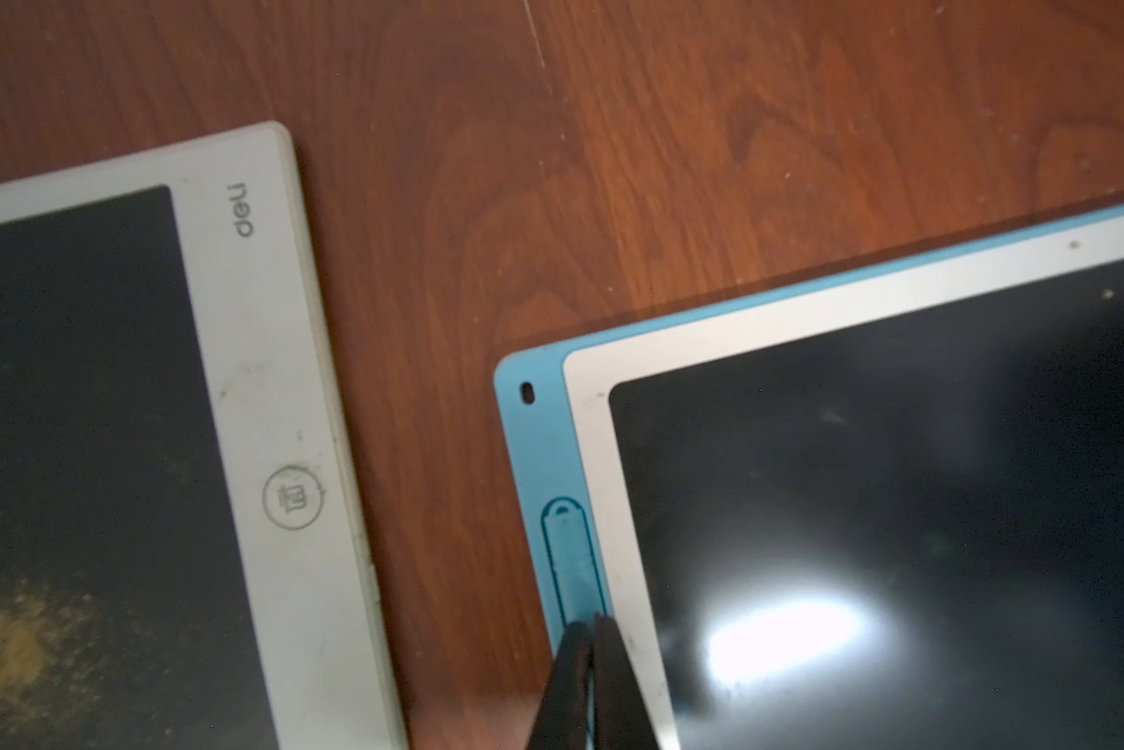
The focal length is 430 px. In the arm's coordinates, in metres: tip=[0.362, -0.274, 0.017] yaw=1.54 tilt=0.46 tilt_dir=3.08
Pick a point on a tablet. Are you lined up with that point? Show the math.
Tablet: pixel (867, 485)
Where the gripper would land: (593, 630)
Gap right in the image: about 0.061 m
Gap up in the image: about 0.031 m
Image right, in the arm's axes = (cos(yaw), sin(yaw)) = (cos(1.54), sin(1.54)) = (0.031, 1.000)
Image up, in the arm's axes = (-sin(yaw), cos(yaw)) = (-1.000, 0.031)
Move = gap right * image right + gap up * image up = 0.061 * (0.031, 1.000) + 0.031 * (-1.000, 0.031) = (-0.029, 0.062) m
Goal = tip + move = (0.362, -0.274) + (-0.029, 0.062) = (0.333, -0.212) m
Length of the move = sqrt((-0.029)^2 + 0.062^2) = 0.068 m
Lined up (within 0.02 m)? 0.068 >= 0.02, so no
